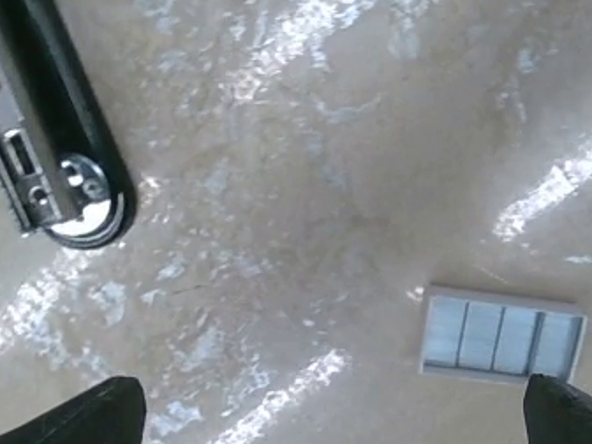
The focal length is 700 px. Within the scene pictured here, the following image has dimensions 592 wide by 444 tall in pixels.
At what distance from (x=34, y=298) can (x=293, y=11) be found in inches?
5.56

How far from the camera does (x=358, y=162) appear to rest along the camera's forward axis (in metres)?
0.238

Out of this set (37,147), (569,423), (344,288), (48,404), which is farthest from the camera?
(48,404)

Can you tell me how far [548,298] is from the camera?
23.9cm

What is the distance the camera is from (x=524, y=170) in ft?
0.757

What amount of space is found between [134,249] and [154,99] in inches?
2.11

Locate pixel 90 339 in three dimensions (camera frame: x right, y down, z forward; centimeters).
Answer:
(-7.8, 4.5, 26.6)

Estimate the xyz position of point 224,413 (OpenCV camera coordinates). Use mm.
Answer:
(-28, 75, 266)

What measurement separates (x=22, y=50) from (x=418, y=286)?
0.492 feet

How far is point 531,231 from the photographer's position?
0.235 meters

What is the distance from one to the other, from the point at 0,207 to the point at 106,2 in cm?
8.2

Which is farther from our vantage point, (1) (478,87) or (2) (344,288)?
(2) (344,288)

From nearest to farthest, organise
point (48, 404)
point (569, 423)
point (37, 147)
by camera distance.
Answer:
point (569, 423), point (37, 147), point (48, 404)

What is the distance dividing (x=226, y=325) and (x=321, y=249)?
4.7cm

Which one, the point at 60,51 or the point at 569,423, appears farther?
the point at 60,51

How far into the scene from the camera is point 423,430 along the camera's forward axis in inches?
10.12

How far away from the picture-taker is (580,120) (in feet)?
0.738

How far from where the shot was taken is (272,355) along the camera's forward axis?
258 mm

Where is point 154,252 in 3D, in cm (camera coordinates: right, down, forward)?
(-5.1, 1.2, 25.5)

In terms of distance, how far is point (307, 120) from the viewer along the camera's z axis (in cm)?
23.7

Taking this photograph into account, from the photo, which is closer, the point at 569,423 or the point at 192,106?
the point at 569,423

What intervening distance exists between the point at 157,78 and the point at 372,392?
5.30 inches

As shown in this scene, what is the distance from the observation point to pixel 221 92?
239 millimetres
